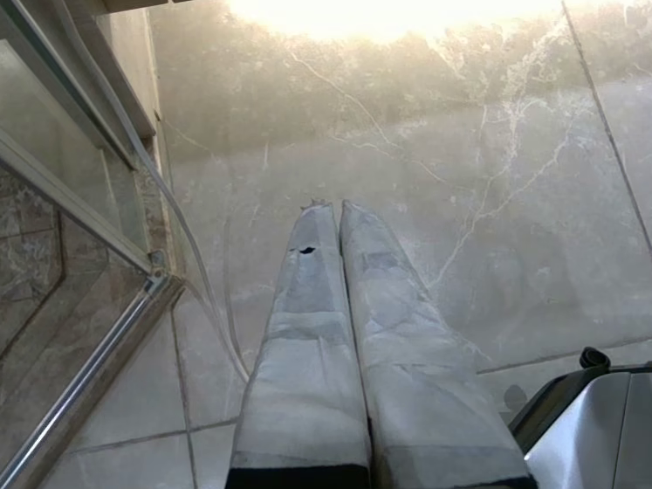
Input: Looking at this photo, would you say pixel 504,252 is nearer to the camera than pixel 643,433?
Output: No.
